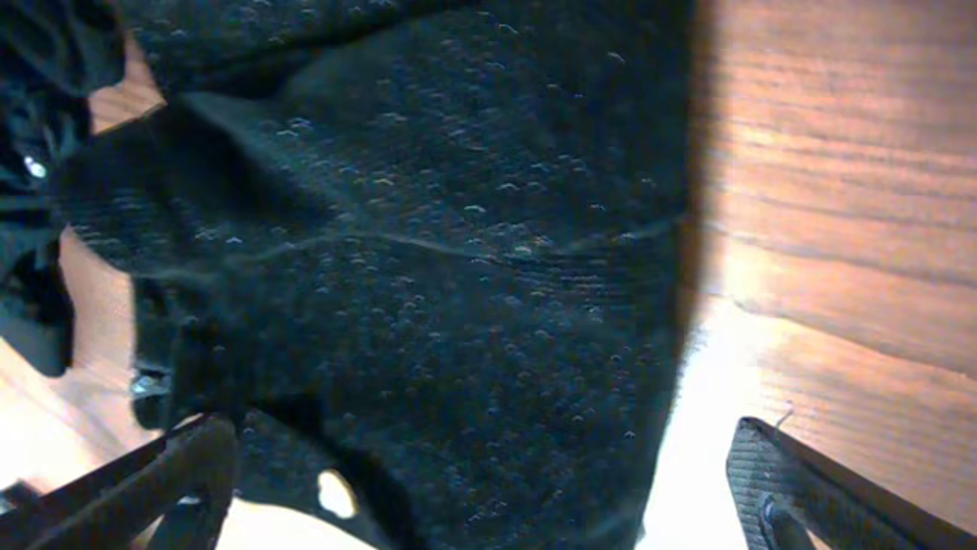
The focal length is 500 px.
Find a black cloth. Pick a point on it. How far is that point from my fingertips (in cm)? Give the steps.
Where the fingertips would meet: at (483, 454), depth ≈ 9.5 cm
Black cloth: at (385, 208), depth ≈ 19.1 cm
Forward = object depth − fingertip depth = 19.1 − 9.5 = 9.6 cm
Right of the fingertips ≈ -3.8 cm
Down from the fingertips ≈ -6.0 cm
Distance = √(forward² + right² + down²) = √(9.6² + (-3.8)² + (-6.0)²) = 11.9 cm
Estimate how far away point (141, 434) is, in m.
0.413
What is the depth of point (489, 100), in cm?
17.2
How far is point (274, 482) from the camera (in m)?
0.241
